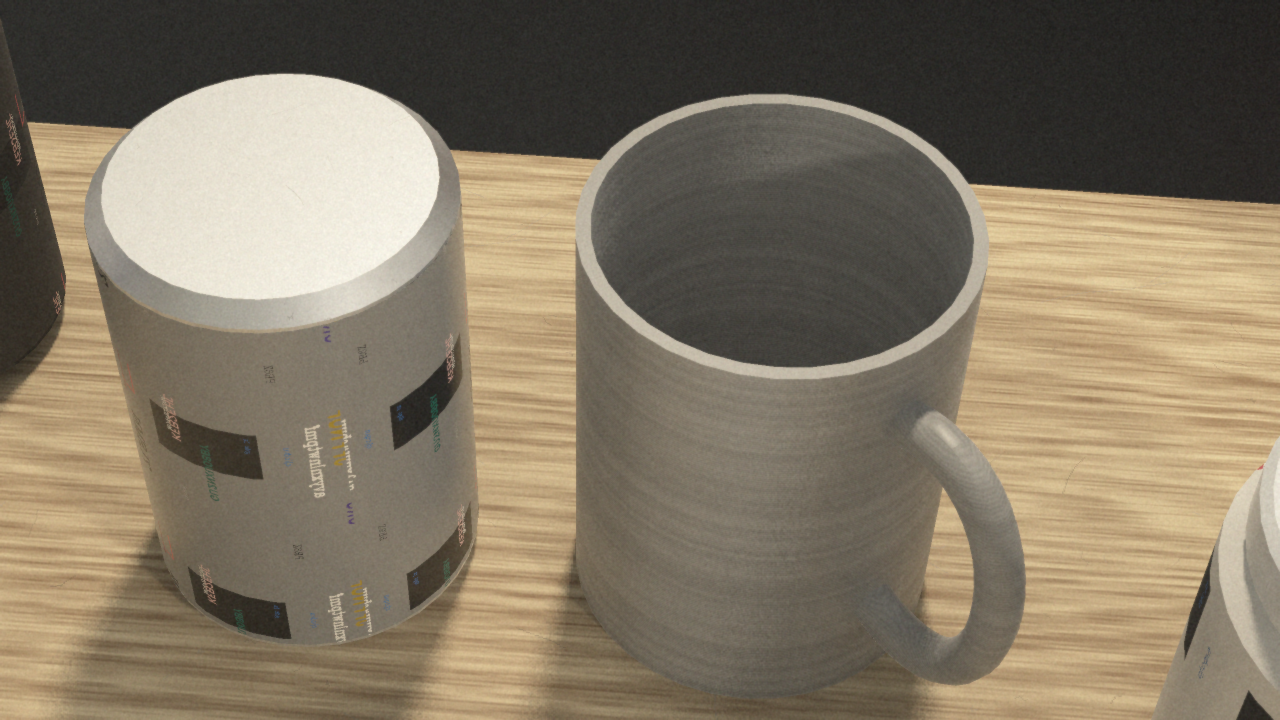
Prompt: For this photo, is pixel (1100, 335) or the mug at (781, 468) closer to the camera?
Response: mug at (781, 468)

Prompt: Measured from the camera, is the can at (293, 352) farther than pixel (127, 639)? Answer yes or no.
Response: no

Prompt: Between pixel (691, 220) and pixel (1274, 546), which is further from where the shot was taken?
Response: pixel (691, 220)

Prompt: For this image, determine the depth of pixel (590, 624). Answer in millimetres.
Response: 470

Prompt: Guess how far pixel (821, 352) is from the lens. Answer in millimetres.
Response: 485

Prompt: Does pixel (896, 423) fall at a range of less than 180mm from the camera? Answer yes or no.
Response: no

